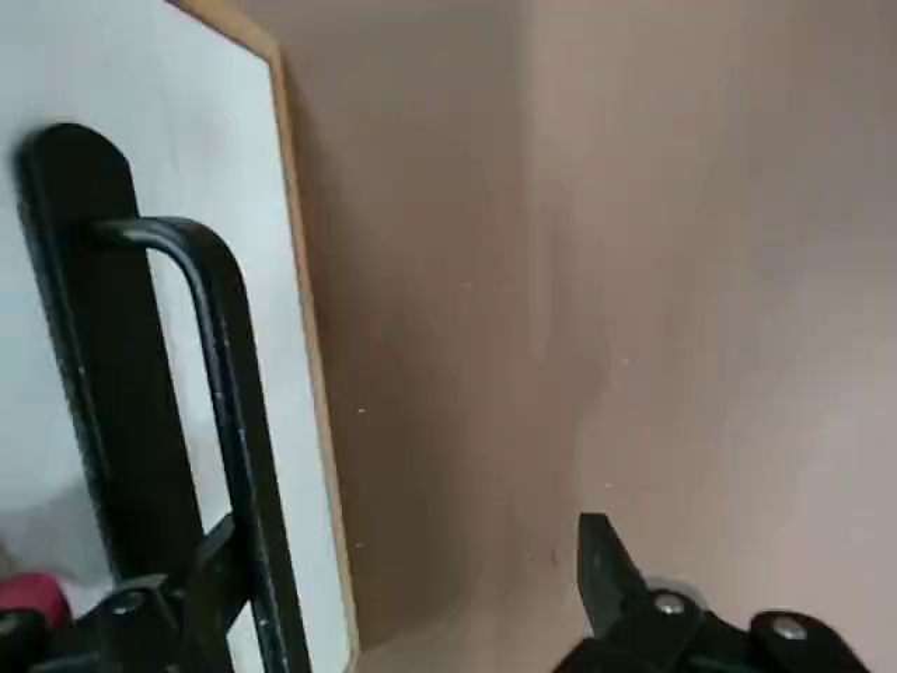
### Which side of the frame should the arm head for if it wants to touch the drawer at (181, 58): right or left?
Left.

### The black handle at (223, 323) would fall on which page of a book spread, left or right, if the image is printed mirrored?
Right.

